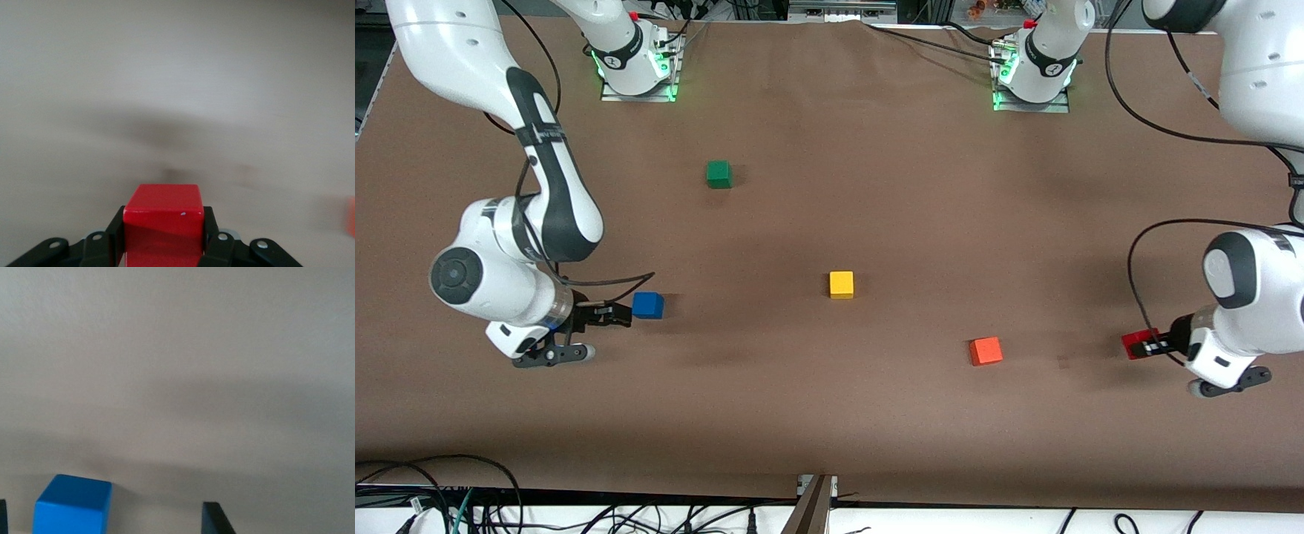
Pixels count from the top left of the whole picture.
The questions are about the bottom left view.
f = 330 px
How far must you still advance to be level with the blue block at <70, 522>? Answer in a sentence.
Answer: For the fingertips to be even with the blue block at <70, 522>, the arm must advance 58 mm.
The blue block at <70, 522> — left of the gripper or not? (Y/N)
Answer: Y
